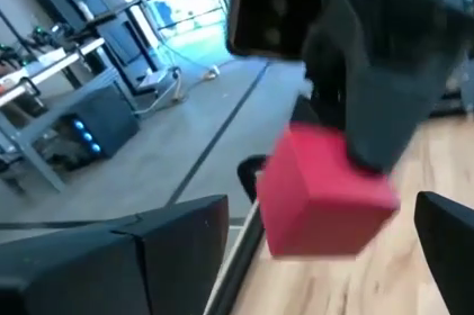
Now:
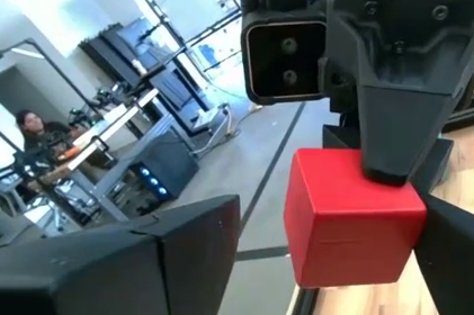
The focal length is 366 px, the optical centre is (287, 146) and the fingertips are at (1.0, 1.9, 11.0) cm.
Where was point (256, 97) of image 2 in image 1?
[232, 49]
